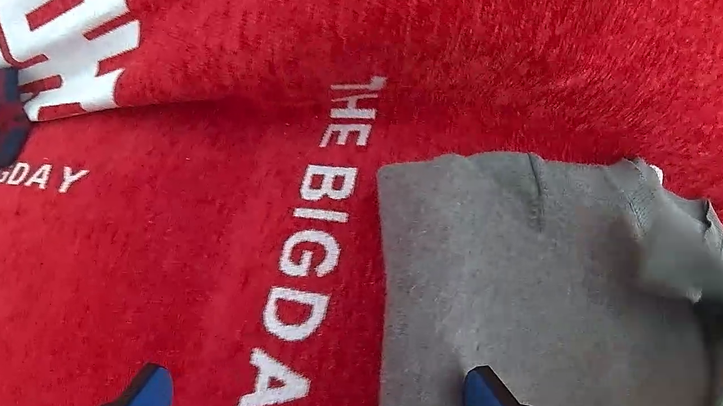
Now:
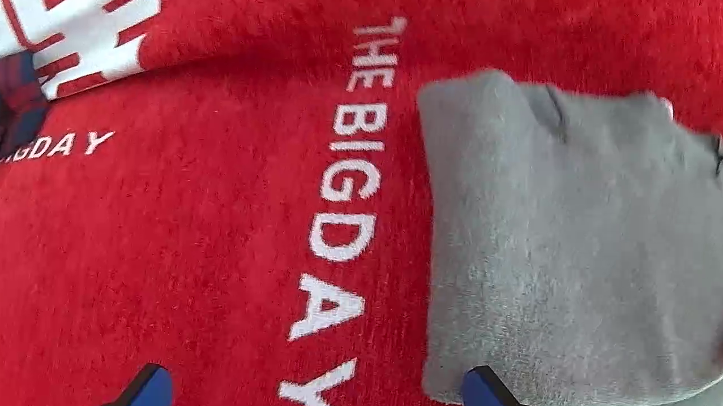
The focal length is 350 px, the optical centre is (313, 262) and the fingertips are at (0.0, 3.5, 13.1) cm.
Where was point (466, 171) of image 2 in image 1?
[415, 260]
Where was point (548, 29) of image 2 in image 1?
[540, 93]
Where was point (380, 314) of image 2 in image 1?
[323, 398]
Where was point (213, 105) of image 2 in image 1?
[185, 151]
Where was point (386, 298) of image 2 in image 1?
[330, 383]
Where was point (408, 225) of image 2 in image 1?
[360, 310]
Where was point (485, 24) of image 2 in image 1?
[471, 86]
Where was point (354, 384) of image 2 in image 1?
out of view
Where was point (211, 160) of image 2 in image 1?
[177, 215]
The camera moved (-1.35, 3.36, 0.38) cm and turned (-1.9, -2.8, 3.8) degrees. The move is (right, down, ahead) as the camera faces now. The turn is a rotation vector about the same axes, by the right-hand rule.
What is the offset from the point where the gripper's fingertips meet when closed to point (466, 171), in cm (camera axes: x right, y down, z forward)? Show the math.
In image 1: (415, 260)
Lens distortion: too large to triangulate
Depth ≈ 14.4 cm
Right of the camera ≈ 7.0 cm
Down from the camera ≈ -4.1 cm
Offset = (right, down, depth) − fingertips = (7.0, -4.1, 14.4) − (0.0, 3.5, 13.1) = (7.0, -7.6, 1.3) cm
Would the fingertips close on that exact spot? no
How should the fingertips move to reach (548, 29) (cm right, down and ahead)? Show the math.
In image 1: (540, 93)
Lens distortion: too large to triangulate
Depth ≈ 15.2 cm
Right of the camera ≈ 15.6 cm
Down from the camera ≈ -15.5 cm
Offset = (right, down, depth) − fingertips = (15.6, -15.5, 15.2) − (0.0, 3.5, 13.1) = (15.6, -19.0, 2.1) cm
Would the fingertips close on that exact spot? no
